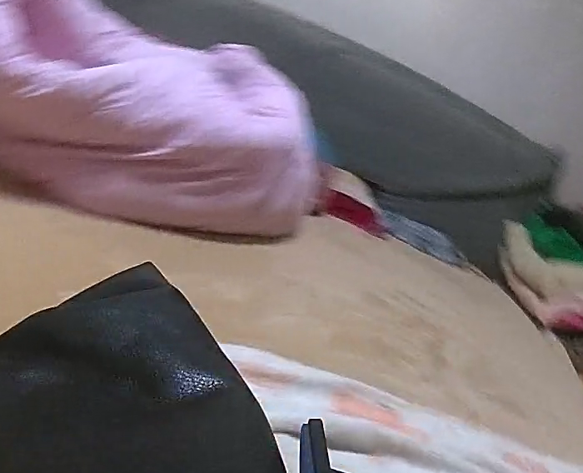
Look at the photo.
Find the distance between pixel (208, 168) and the camera. (Unit: centimetres) Answer: Approx. 88.1 cm.
Please compute the straight-line distance between pixel (446, 32) and pixel (27, 426). (Unit: centimetres) Answer: Approx. 226.9 cm.
Need depth of pixel (446, 32) from the camera. (Unit: centimetres) Answer: Approx. 202.8 cm.
Need depth of pixel (244, 20) from the camera. (Unit: centimetres) Answer: Approx. 190.0 cm.
i need the depth for pixel (121, 157)
(Unit: centimetres) Answer: Approx. 81.1 cm.
What's the z-distance of pixel (27, 426) from the camera in centimetres? Answer: Approx. 8.0 cm.
Which one is closer up, pixel (568, 270) or pixel (55, 32)? Answer: Pixel (55, 32).
how far between pixel (568, 270) and pixel (121, 157)
(Unit: centimetres) Answer: Approx. 149.6 cm.
